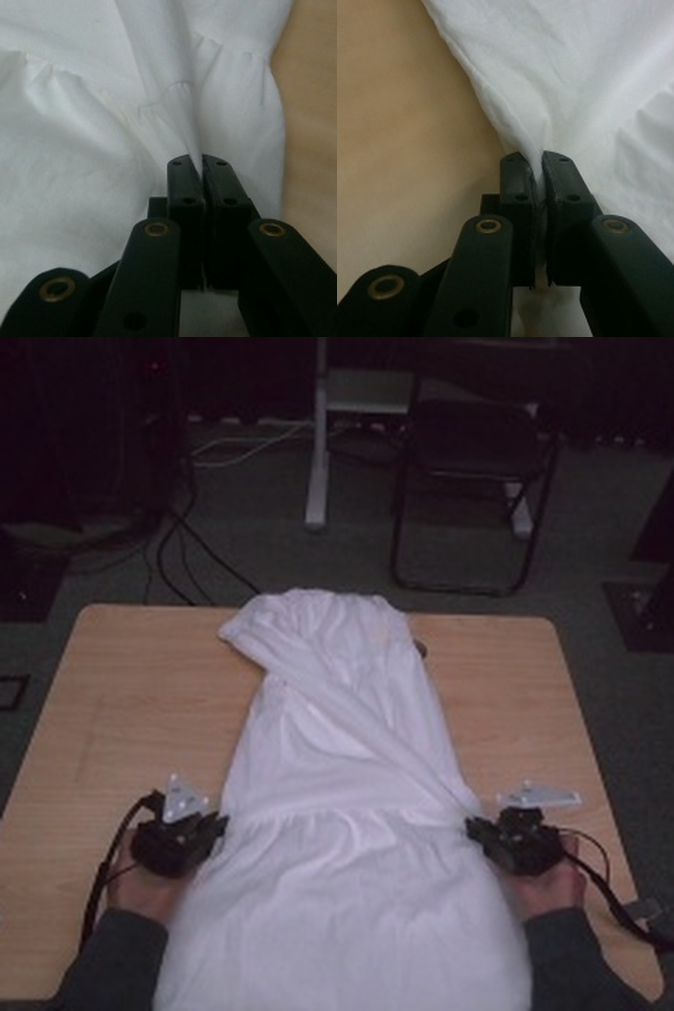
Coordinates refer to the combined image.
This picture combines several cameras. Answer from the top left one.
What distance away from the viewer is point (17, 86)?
167 mm

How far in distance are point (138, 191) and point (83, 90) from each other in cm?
7.3

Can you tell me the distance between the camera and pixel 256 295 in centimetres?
6.7

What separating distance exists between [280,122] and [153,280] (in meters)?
0.093

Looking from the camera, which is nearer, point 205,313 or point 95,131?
point 205,313

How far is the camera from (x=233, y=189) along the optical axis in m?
0.083

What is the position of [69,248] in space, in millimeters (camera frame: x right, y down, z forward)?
(-36, 29, 112)

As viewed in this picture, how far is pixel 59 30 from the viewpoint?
6.83 inches

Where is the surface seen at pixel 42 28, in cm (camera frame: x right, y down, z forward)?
(-7.3, -8.1, 17.5)

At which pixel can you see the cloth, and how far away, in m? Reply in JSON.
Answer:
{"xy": [42, 141], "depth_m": 0.145}

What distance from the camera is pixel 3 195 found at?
130 millimetres

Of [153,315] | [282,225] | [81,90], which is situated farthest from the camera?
[81,90]

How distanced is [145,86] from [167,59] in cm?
1.7

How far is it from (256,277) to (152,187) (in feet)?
0.203

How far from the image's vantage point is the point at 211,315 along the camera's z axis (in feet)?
0.277

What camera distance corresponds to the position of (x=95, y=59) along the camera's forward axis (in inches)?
6.52

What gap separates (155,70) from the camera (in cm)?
14.9

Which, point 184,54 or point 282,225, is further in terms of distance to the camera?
point 184,54
